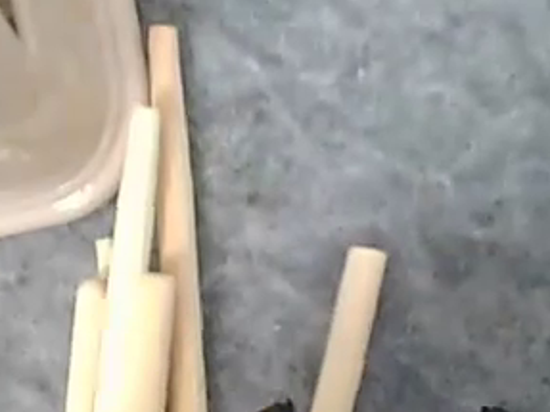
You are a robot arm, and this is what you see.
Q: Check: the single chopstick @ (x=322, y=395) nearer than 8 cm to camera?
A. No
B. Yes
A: A. No
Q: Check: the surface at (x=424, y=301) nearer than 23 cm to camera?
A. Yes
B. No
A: A. Yes
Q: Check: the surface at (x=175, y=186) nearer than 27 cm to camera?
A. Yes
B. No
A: A. Yes
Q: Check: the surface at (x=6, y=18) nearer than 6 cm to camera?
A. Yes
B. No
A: B. No
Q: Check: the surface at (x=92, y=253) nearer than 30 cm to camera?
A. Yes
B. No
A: A. Yes
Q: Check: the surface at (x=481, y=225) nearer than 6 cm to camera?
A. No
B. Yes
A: A. No
